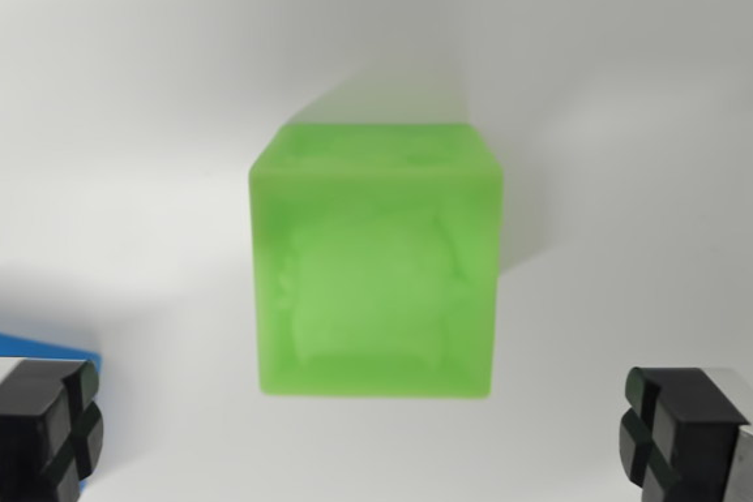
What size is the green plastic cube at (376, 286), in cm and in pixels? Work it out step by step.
Actual span ≈ 7.1 cm
Edge pixels: (376, 124), (376, 394)
Span in pixels = 394 − 124 = 270 px
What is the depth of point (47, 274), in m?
0.199
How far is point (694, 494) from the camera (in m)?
0.091
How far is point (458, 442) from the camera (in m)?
0.215
